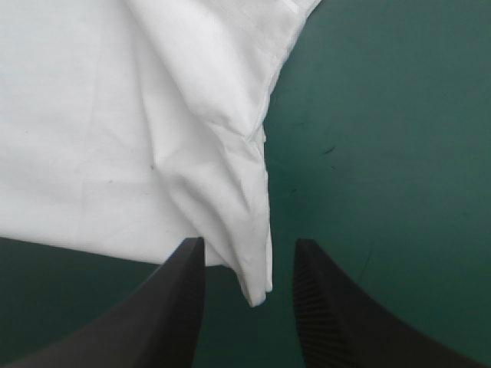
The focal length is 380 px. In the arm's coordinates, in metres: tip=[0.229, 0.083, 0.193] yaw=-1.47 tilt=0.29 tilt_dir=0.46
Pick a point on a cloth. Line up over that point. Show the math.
Cloth: at (135, 100)
Spot straight below the gripper: (263, 209)
Gap right in the image ≈ -0.082 m
Gap up in the image ≈ 0.062 m
Image right, in the arm's axes = (cos(yaw), sin(yaw)) = (cos(-1.47), sin(-1.47)) = (0.101, -0.995)
Image up, in the arm's axes = (-sin(yaw), cos(yaw)) = (0.995, 0.101)
Move = gap right × image right + gap up × image up = -0.082 × (0.101, -0.995) + 0.062 × (0.995, 0.101) = (0.053, 0.088) m
New position = tip + move = (0.229, 0.083) + (0.053, 0.088) = (0.282, 0.171) m
Length of the move = √(0.053² + 0.088²) = 0.103 m
Lined up before moving (within 0.02 m)? 0.103 ≥ 0.02, so no
